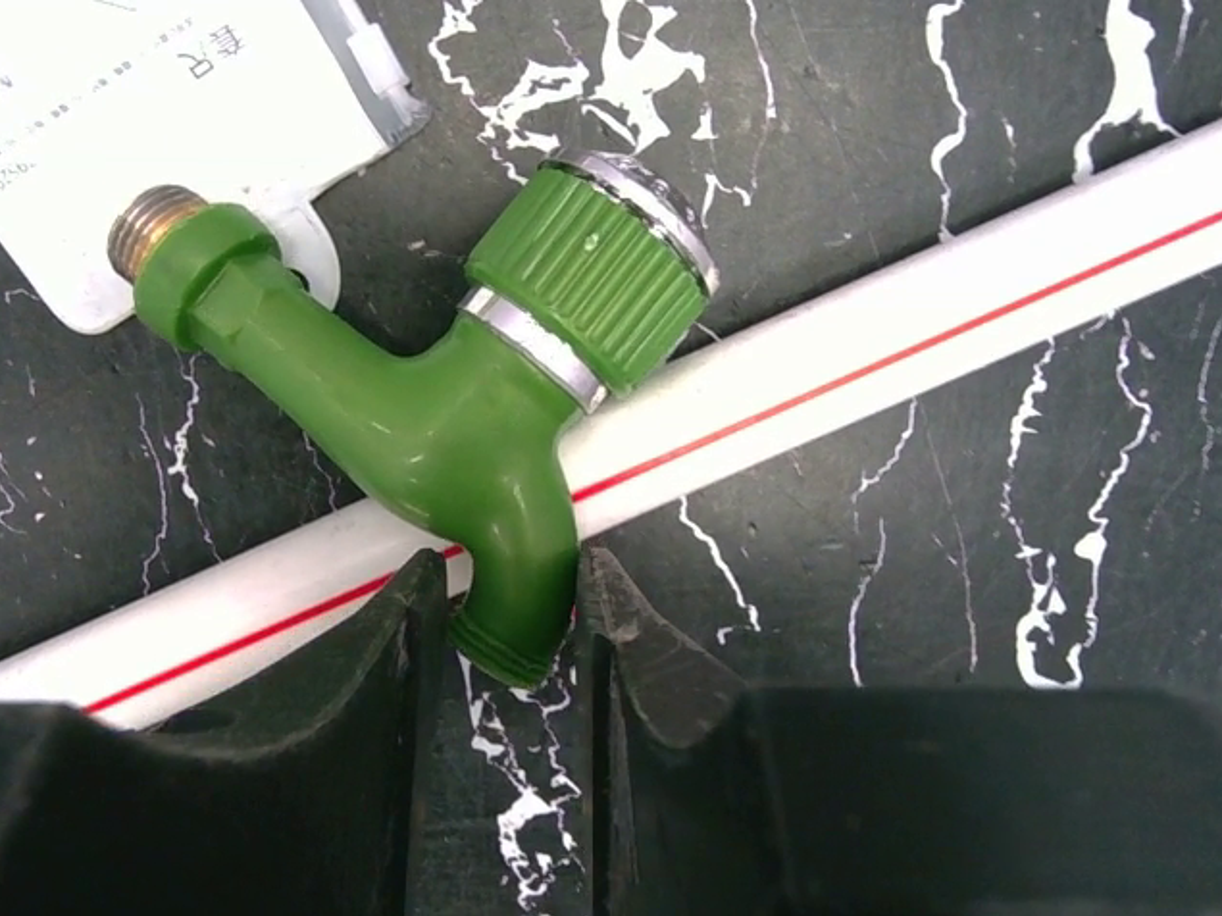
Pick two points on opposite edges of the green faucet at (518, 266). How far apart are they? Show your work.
Physical size ≈ 7.0 cm
Endpoints: (326, 452), (631, 158)
Size in pixels = √((631 − 326)² + (452 − 158)²) = 424 px
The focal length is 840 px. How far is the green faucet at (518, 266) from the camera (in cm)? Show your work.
Depth = focal length × physical size ÷ size in pixels = 840 × 7.0 ÷ 424 = 13.9 cm
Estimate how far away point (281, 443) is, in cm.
17.5
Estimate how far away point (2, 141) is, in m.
0.153
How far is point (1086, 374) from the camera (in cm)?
17.9
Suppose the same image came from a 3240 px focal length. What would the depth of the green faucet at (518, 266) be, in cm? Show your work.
Depth = focal length × physical size ÷ size in pixels = 3240 × 7.0 ÷ 424 = 53.5 cm
